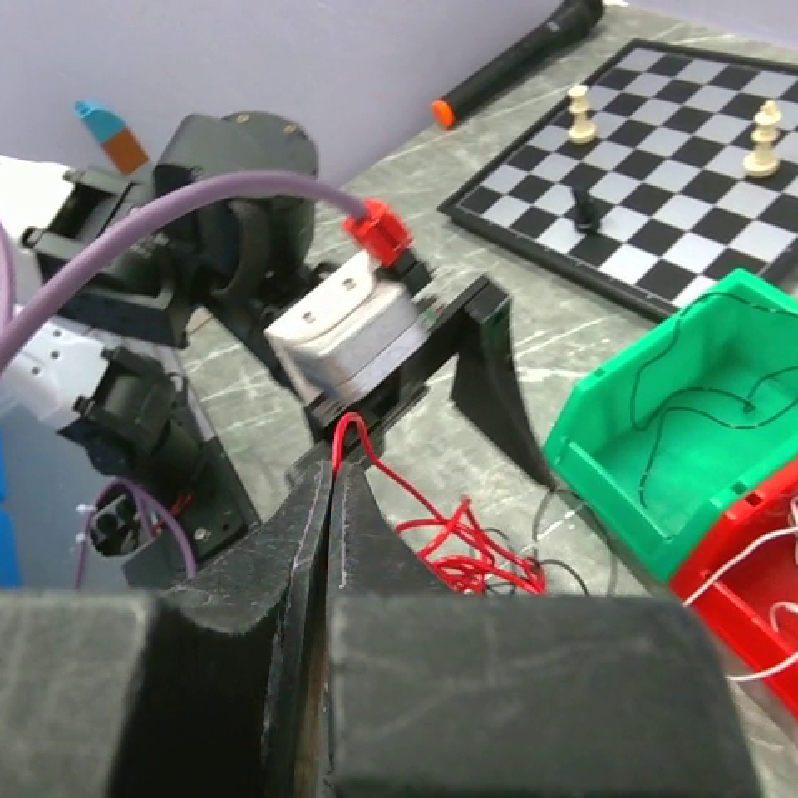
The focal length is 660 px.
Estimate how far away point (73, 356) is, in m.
0.486
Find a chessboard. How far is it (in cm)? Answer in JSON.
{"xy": [685, 215], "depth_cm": 55.9}
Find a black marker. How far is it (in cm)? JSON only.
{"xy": [571, 24], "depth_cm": 77.5}
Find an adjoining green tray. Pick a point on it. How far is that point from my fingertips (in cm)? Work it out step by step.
Where the fingertips would meet: at (336, 477), depth ≈ 14.9 cm
Adjoining green tray: at (755, 339), depth ≈ 45.4 cm
Forward = object depth − fingertip depth = 45.4 − 14.9 = 30.5 cm
Right of the fingertips ≈ 28.3 cm
Down from the fingertips ≈ -5.8 cm
Distance = √(forward² + right² + down²) = √(30.5² + 28.3² + (-5.8)²) = 42.0 cm
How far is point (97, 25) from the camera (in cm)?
61.4
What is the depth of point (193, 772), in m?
0.042
